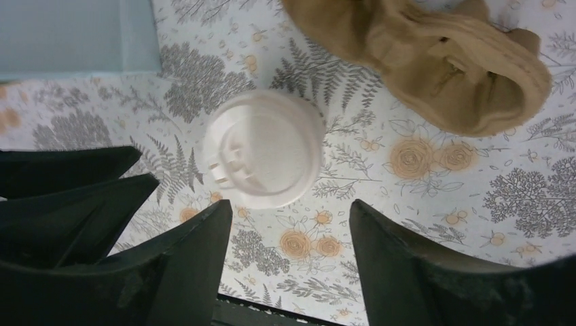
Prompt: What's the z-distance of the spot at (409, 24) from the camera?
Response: Estimated at 19.2 cm.

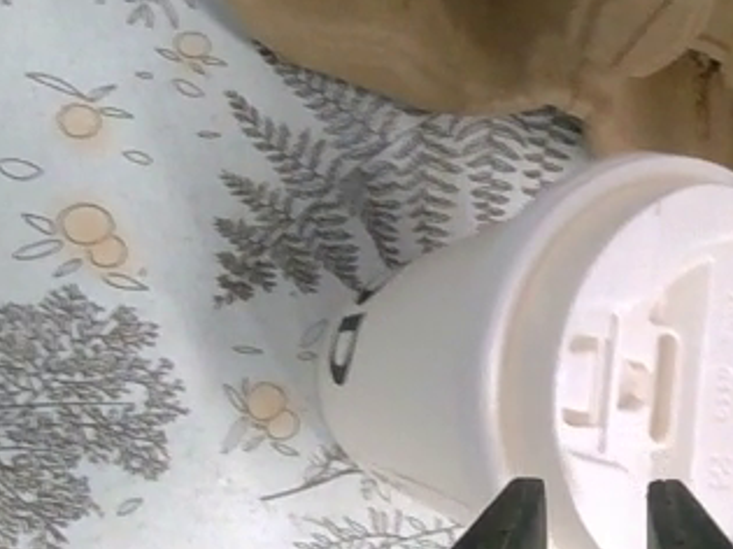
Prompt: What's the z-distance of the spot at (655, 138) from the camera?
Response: Estimated at 30.7 cm.

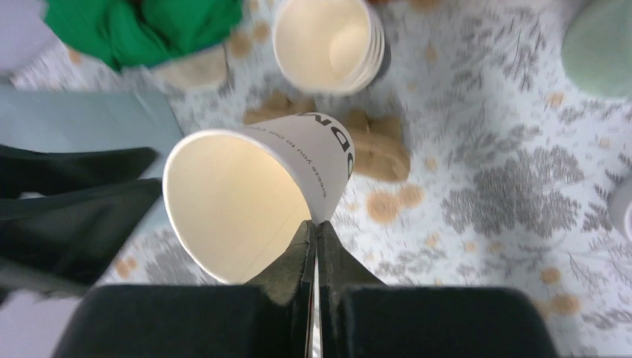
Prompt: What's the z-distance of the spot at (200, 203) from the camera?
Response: Estimated at 18.2 cm.

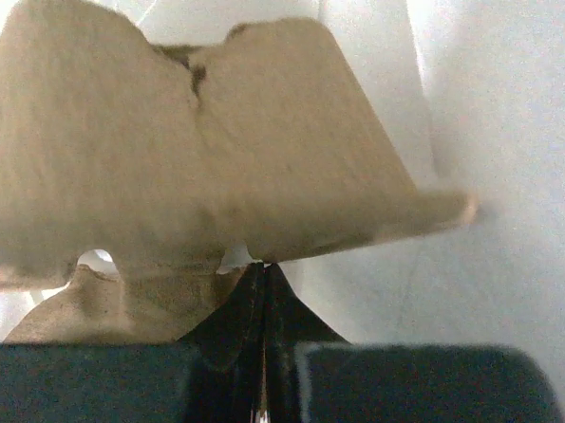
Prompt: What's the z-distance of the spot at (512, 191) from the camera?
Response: Estimated at 16.4 cm.

